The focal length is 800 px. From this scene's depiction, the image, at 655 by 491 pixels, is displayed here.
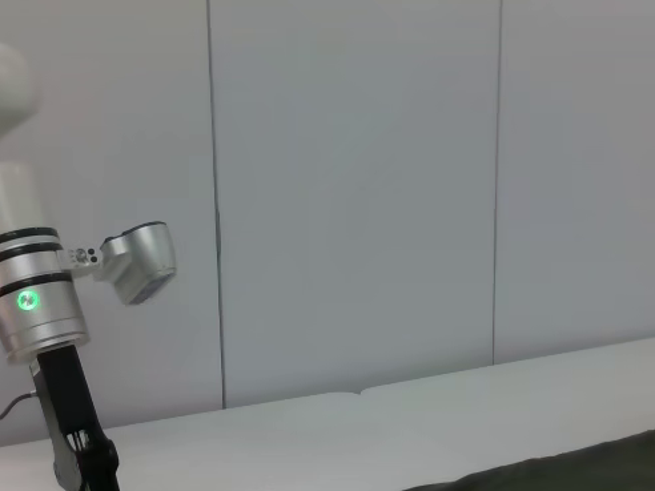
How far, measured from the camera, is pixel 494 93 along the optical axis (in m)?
1.045

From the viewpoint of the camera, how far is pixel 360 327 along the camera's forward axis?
1021 mm

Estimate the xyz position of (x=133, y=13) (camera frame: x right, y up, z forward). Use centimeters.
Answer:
(-19.8, 23.7, 83.7)

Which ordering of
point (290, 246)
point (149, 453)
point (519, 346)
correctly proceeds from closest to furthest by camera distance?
point (149, 453) < point (290, 246) < point (519, 346)

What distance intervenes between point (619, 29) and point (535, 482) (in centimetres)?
67.8

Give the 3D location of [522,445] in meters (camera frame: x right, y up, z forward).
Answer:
(0.196, -0.201, 0.809)

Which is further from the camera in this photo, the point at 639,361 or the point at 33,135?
the point at 639,361

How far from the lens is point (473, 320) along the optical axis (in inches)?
43.11

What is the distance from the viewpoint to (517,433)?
84.3cm

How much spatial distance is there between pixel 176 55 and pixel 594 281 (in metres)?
0.679

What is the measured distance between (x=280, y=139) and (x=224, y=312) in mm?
212

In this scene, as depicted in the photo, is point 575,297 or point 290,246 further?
point 575,297

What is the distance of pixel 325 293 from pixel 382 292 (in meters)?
0.081

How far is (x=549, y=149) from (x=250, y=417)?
0.539m

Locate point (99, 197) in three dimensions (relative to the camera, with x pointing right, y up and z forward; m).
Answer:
(-0.241, 0.051, 0.855)

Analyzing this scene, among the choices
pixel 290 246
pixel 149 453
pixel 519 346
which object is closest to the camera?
pixel 149 453

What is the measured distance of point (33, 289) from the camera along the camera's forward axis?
525 millimetres

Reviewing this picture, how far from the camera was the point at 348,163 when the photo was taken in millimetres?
972

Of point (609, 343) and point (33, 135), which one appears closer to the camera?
point (33, 135)

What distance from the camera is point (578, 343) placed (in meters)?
1.180

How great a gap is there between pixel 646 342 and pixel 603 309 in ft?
0.289

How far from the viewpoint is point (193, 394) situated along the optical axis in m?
0.942

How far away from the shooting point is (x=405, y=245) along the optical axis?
102.8 cm
